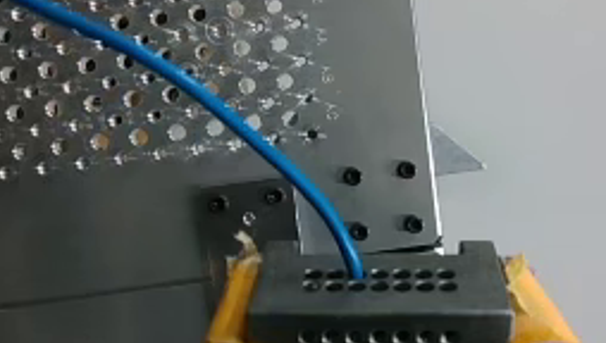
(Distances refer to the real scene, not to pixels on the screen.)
Point (118, 175) lies at a distance from point (187, 258) of about 5.7 cm.
The camera's distance to point (187, 258) comes out to 39.2 cm.
The image puts point (230, 179) at a depth of 38.8 cm.
The image puts point (72, 113) at a depth of 38.8 cm.
Along the camera's viewing axis, point (118, 175) is 39.0 cm out.
A straight line from point (390, 10) to point (72, 113) would be 17.5 cm long.
